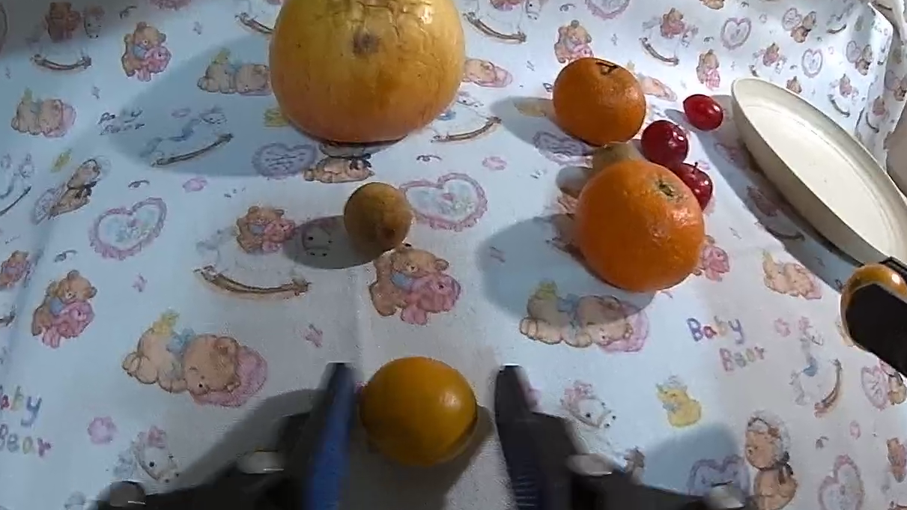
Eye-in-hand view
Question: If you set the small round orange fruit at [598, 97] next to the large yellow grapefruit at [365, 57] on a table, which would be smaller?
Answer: the small round orange fruit

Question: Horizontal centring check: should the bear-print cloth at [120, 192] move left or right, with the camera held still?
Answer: right

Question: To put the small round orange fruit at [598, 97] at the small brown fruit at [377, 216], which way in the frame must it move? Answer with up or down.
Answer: down

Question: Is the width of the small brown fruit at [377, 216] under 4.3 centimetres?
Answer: yes

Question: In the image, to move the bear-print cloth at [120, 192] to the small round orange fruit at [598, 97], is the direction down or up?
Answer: up

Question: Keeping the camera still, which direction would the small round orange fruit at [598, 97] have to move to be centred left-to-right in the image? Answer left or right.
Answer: left

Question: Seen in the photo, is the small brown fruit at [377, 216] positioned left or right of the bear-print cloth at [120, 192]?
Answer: right

